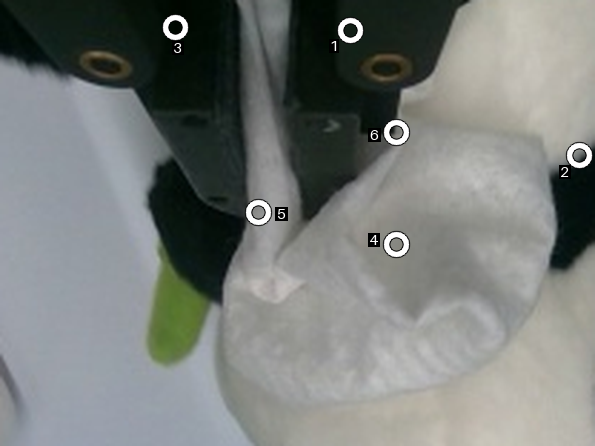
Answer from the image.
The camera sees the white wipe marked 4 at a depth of 0.10 m.
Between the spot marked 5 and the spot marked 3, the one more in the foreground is the spot marked 3.
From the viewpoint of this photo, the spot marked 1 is 0.06 m away.
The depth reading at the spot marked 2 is 0.12 m.
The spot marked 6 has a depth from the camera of 0.09 m.
